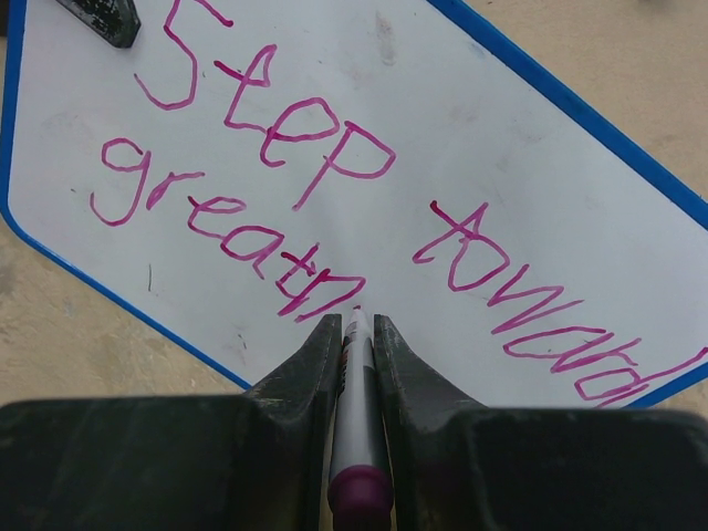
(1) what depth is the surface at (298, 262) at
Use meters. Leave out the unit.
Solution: 0.197
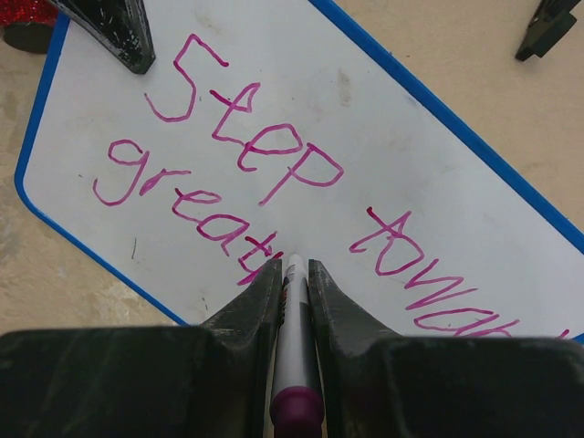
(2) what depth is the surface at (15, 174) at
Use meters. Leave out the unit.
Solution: 0.226
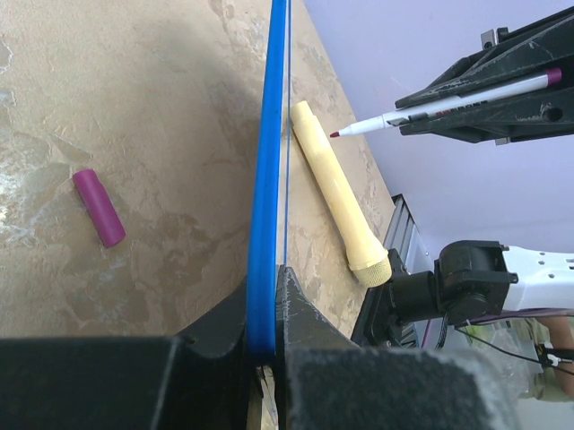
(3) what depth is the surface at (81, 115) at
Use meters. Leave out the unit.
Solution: 0.198
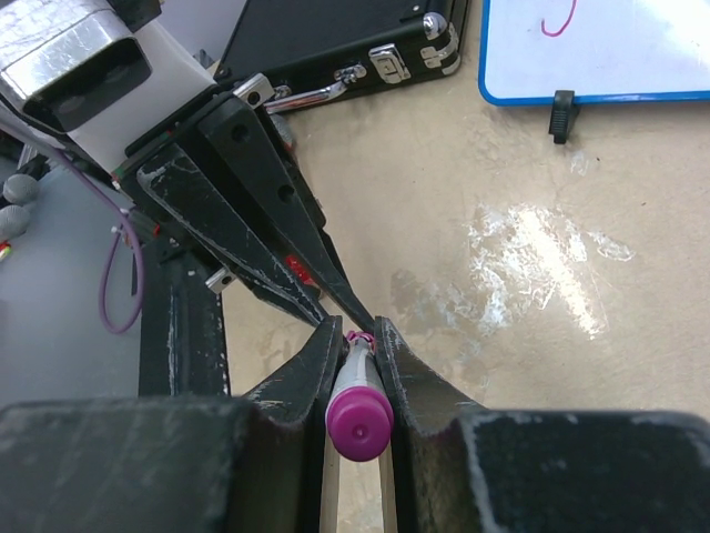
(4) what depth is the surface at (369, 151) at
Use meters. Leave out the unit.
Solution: 0.433
